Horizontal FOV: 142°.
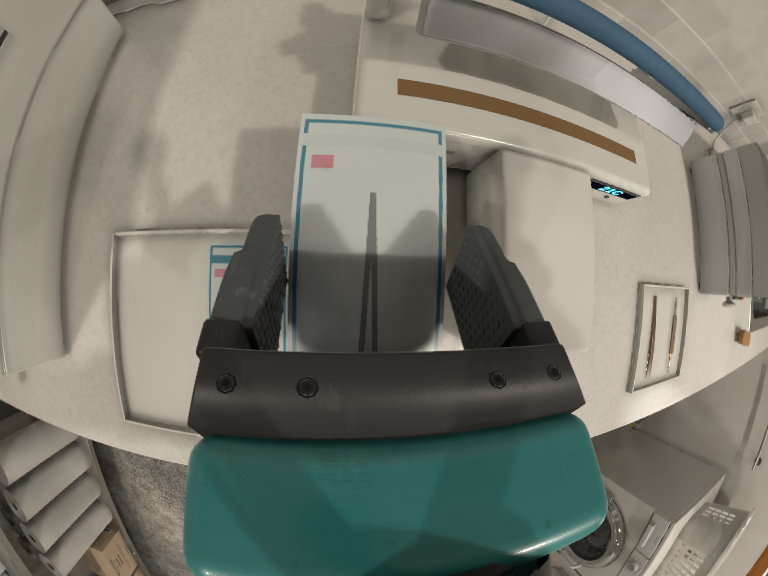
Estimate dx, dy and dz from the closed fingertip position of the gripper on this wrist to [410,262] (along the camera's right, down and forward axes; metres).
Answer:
(0.017, 0.003, 0.013)

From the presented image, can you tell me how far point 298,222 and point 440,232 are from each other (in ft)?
0.224

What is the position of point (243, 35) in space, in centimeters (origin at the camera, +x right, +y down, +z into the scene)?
(-15.4, -27.7, 23.5)

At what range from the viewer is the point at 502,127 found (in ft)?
0.675

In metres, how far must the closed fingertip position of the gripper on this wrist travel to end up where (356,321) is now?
0.032

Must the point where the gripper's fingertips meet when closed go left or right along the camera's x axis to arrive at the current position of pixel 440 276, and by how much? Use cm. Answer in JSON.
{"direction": "right", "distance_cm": 3.2}

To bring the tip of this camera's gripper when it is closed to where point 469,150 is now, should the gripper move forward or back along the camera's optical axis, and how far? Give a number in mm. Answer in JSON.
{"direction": "forward", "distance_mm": 90}

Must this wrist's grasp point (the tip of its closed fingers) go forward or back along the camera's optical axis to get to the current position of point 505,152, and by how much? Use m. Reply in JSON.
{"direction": "forward", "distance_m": 0.076}

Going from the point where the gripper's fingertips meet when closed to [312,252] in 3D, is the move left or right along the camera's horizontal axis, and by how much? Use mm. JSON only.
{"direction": "left", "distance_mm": 28}

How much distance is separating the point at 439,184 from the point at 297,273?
8.2 centimetres

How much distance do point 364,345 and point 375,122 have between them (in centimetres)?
11.0

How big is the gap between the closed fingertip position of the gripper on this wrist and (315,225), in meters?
0.031

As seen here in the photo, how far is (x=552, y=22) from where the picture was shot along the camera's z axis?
0.964 feet

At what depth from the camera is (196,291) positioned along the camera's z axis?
0.780 ft

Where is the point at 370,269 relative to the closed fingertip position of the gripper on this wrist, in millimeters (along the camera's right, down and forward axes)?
(-1, 6, 8)

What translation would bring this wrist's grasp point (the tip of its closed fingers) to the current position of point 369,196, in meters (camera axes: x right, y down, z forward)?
(-0.002, -0.028, 0.009)

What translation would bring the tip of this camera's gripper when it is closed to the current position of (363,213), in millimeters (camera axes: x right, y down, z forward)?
(-5, -19, 8)

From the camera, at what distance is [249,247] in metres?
0.095

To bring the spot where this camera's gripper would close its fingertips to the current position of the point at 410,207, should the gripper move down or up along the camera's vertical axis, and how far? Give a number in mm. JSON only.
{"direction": "up", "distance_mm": 24}

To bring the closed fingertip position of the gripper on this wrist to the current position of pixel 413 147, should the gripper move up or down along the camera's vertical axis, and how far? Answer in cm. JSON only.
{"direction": "up", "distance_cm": 5.6}
